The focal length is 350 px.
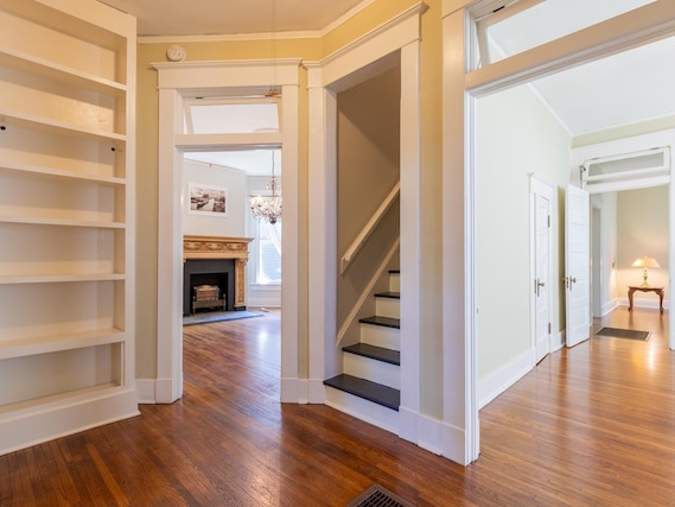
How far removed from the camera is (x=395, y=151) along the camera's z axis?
11.6 feet

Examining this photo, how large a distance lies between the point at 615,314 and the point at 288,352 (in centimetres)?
749

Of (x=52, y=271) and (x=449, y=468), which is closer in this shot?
(x=449, y=468)

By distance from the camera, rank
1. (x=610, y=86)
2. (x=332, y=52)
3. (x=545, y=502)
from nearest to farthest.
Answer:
(x=545, y=502)
(x=332, y=52)
(x=610, y=86)

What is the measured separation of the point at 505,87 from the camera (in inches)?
76.5

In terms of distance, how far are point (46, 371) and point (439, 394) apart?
8.41 feet

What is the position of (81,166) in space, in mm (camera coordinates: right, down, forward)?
(-1833, -619, 2456)

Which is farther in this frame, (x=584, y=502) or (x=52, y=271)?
(x=52, y=271)

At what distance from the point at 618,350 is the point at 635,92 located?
3.02 meters

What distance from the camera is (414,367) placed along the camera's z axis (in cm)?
219

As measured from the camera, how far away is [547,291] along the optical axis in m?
4.28

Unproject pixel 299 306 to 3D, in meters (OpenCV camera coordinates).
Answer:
(-0.30, 0.42, 2.78)

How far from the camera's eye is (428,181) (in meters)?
2.15

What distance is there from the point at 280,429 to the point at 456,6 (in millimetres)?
2769

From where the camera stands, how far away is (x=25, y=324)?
2.23 m

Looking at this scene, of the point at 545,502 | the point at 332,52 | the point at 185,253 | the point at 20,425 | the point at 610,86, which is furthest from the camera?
the point at 185,253

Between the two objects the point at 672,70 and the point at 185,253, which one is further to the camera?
the point at 185,253

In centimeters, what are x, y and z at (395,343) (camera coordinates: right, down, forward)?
(46, 72, 286)

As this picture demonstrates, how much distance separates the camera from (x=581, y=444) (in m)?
2.24

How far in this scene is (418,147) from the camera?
219cm

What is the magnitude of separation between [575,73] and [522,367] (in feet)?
9.77

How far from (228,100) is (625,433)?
148 inches

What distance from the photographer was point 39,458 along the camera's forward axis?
6.32ft
